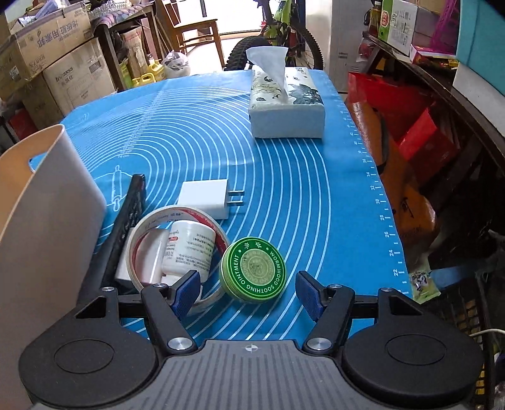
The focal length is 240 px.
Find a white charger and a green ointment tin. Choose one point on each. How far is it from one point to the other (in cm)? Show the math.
White charger: at (209, 197), depth ≈ 21.9 cm
Green ointment tin: at (253, 268), depth ≈ 17.1 cm
Difference in the image plane ≈ 7.0 cm
Depth difference = 21.9 − 17.1 = 4.8 cm
Total distance = √(difference in the image plane² + depth difference²) = √(7.0² + 4.8²) = 8.5 cm
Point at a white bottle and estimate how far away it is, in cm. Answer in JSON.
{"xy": [190, 245], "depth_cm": 17.3}
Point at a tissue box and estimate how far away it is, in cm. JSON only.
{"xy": [274, 115], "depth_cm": 26.5}
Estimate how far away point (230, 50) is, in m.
1.932
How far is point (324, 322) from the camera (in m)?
0.069
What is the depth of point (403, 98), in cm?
67.5
